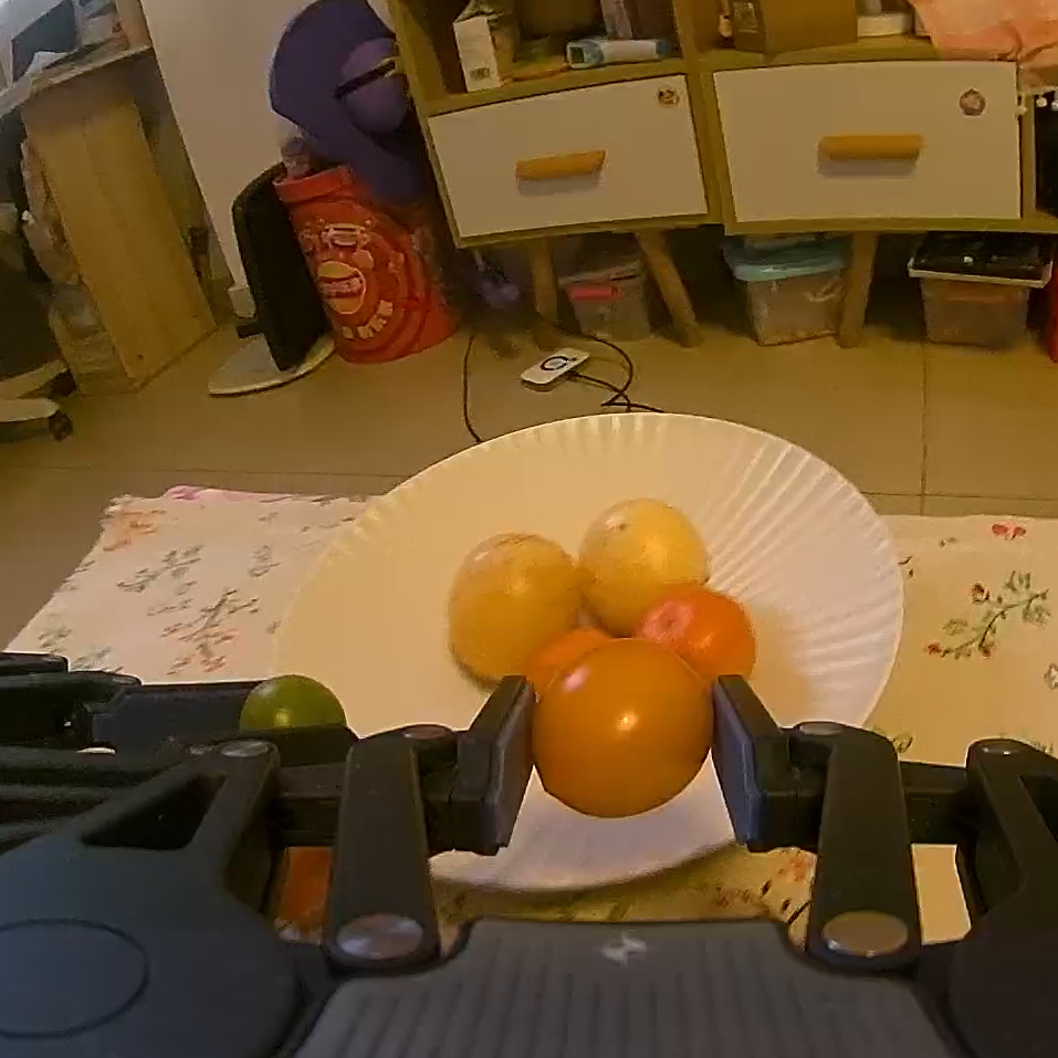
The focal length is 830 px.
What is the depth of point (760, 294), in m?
1.066
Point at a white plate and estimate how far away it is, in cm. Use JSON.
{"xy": [796, 544], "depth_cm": 28.1}
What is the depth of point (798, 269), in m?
1.027
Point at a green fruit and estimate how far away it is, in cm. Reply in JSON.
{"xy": [286, 703], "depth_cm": 18.7}
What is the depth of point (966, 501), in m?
0.793
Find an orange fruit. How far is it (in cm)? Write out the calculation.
Position in the image: (625, 729)
Edge pixels: (556, 797), (688, 665)
Apparent span = √((688 - 556)² + (797 - 665)²) = 187 px
Real span ≈ 3.2 cm
Distance from the camera = focal length · real span / apparent span = 830 · 3.2 / 187 = 14.2 cm
